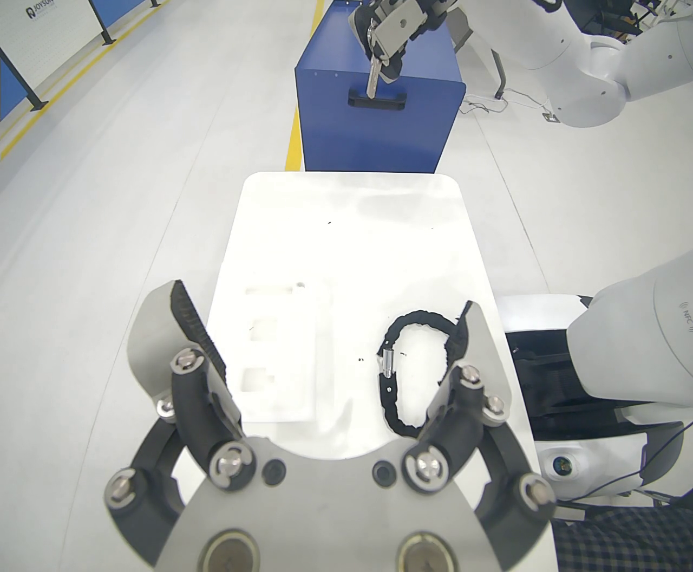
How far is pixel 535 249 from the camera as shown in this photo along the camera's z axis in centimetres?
139.2

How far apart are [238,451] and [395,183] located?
2.526 feet

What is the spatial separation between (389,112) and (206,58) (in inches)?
114.69

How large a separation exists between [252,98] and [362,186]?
1974mm

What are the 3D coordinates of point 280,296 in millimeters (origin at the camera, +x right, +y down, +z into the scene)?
(-101, 11, 516)

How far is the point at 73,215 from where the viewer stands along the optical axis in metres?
1.48

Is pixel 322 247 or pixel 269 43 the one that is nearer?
pixel 322 247

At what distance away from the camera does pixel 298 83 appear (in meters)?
0.62

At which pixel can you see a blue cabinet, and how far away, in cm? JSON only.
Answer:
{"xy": [379, 135], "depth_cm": 69.2}

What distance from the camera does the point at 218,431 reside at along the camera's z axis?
0.229 feet

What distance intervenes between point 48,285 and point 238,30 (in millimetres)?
3309

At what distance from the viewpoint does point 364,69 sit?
59.1 cm

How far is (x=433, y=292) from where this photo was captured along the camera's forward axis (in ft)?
1.82

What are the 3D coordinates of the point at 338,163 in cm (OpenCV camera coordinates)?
(2.2, -38.7, 77.8)

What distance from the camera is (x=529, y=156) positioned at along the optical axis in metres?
1.77

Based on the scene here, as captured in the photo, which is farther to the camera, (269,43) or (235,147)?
(269,43)

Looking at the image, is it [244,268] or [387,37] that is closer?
[387,37]

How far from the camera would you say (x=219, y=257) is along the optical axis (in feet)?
4.40

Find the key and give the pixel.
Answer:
(373, 81)
